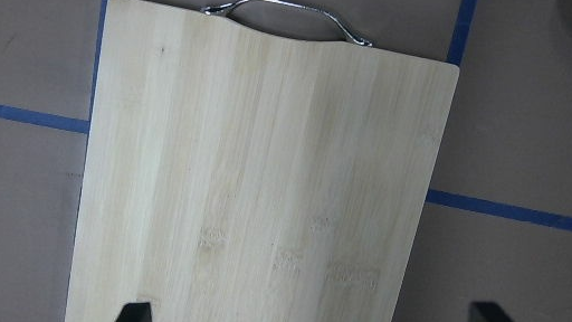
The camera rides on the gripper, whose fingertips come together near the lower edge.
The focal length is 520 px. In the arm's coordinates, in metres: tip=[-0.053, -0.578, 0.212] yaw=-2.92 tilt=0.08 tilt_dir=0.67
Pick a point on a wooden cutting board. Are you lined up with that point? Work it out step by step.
Wooden cutting board: at (260, 162)
Where the gripper would land: (307, 168)
Gap right in the image ≈ -0.033 m
Gap up in the image ≈ 0.004 m
Image right, in the arm's axes = (cos(yaw), sin(yaw)) = (cos(-2.92), sin(-2.92)) = (-0.976, -0.220)
Image up, in the arm's axes = (-sin(yaw), cos(yaw)) = (0.220, -0.976)
Move = gap right × image right + gap up × image up = -0.033 × (-0.976, -0.220) + 0.004 × (0.220, -0.976) = (0.033, 0.003) m
Target = tip + move = (-0.053, -0.578) + (0.033, 0.003) = (-0.020, -0.575) m
Length of the move = √(0.033² + 0.003²) = 0.033 m
Lined up (within 0.02 m)? 0.033 ≥ 0.02, so no
